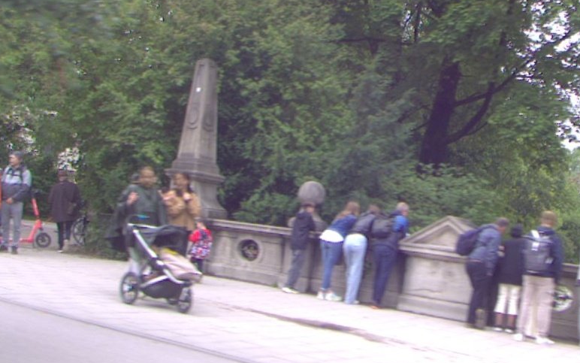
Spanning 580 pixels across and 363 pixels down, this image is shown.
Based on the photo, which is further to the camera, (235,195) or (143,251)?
(235,195)

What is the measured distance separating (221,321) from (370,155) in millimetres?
5931

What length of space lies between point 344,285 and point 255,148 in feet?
12.5

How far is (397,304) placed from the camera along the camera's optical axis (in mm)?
11904

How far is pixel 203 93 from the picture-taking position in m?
15.2

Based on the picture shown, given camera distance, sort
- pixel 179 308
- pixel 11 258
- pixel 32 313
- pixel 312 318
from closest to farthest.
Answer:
pixel 32 313, pixel 179 308, pixel 312 318, pixel 11 258

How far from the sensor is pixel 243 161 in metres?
15.8

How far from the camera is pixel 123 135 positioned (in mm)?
15816

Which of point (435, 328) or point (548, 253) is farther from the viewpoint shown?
point (435, 328)

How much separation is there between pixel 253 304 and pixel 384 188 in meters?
5.20

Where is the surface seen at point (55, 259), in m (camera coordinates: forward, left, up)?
(14.92, 4.49, -1.49)

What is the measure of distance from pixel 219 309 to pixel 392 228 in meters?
3.26

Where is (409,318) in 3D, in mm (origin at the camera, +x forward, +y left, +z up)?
(10876, -1787, -1974)

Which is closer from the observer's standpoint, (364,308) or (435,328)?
(435,328)

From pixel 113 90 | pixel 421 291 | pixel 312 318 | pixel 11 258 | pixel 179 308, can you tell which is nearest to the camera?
pixel 179 308

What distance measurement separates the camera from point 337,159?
14.7 meters

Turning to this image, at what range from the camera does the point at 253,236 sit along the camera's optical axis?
1406 centimetres

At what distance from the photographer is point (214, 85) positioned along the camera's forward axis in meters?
15.4

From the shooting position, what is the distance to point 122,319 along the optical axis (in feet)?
26.0

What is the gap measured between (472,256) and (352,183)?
411 cm

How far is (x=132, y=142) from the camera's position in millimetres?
15802

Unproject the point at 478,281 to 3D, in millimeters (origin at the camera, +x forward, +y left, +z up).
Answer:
(10468, -2729, -1399)

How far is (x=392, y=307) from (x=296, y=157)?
4749 millimetres
